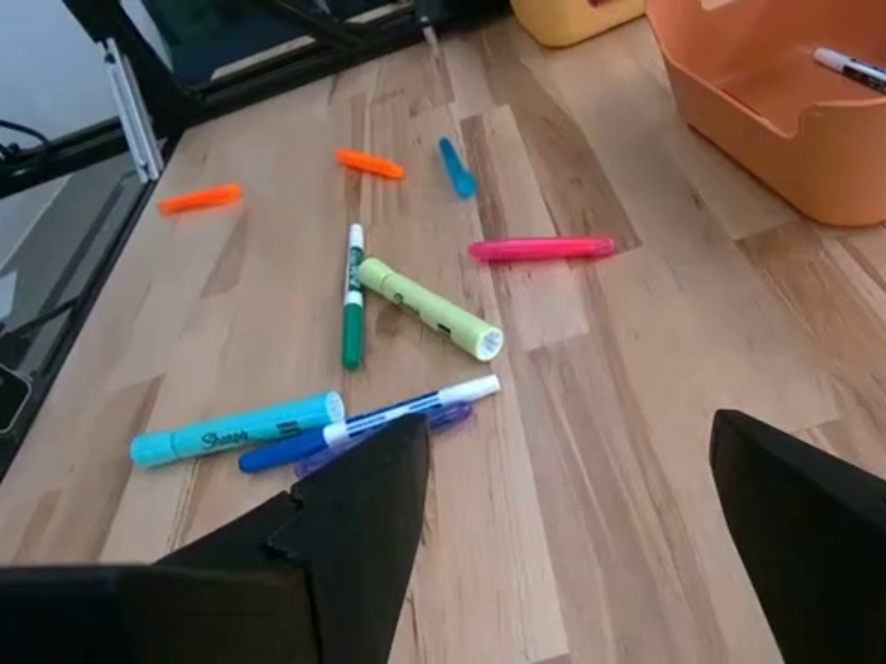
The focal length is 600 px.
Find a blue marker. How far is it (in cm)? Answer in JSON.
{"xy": [290, 450], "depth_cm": 29.8}
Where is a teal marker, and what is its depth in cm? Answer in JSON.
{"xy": [264, 425], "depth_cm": 30.7}
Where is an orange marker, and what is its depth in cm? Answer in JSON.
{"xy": [351, 157], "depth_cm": 50.0}
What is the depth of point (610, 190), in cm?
38.3
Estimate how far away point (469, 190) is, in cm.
42.4
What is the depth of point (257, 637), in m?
0.05
